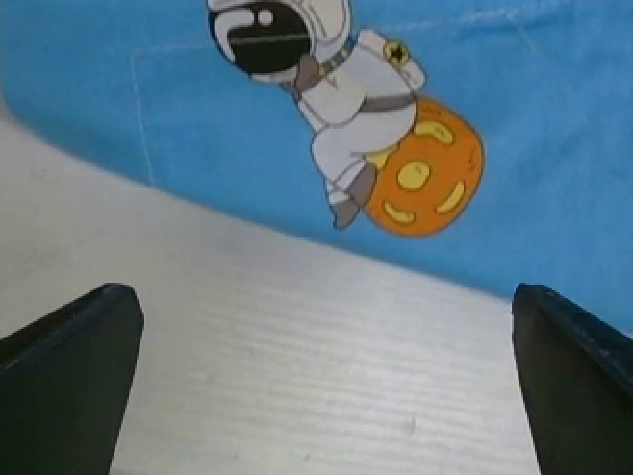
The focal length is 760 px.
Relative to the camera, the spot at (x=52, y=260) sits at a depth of 8.0 in.
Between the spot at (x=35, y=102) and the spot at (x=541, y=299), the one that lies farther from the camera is the spot at (x=35, y=102).
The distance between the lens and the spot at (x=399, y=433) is 9.3 in.
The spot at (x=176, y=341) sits 8.5 in from the camera.
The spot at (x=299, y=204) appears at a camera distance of 7.7 in.
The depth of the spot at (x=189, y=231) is 8.1 in.
